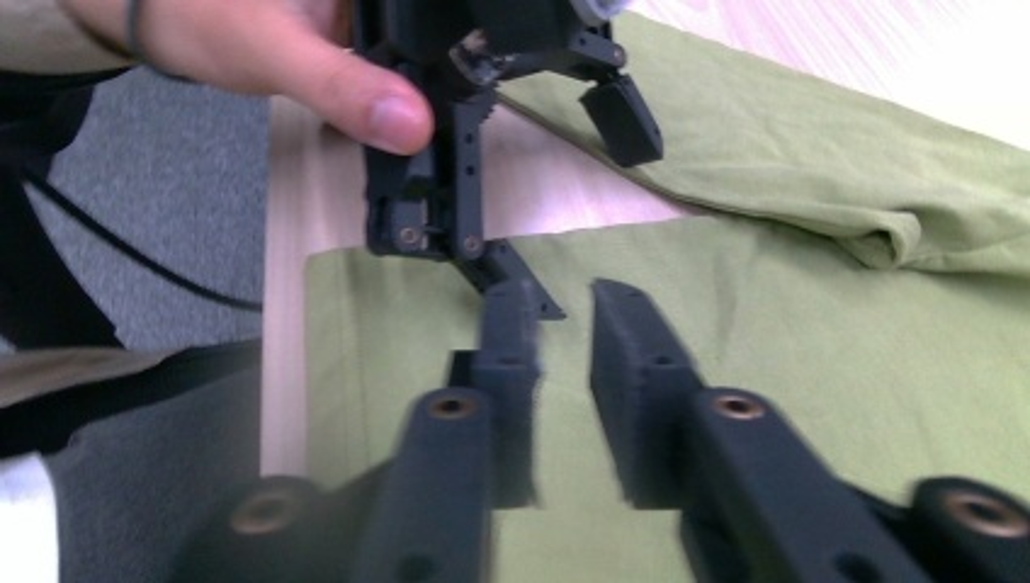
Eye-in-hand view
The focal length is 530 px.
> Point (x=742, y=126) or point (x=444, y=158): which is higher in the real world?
Point (x=444, y=158) is higher.
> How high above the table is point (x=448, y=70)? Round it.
It's 8 centimetres up.
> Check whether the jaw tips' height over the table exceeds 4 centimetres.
Yes.
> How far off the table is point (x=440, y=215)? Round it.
It's 5 centimetres up.
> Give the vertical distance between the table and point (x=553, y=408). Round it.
It's 0 centimetres up.
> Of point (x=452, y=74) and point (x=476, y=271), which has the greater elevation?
It's point (x=452, y=74).
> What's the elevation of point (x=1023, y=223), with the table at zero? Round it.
Its height is 3 centimetres.
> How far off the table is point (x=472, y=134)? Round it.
It's 6 centimetres up.
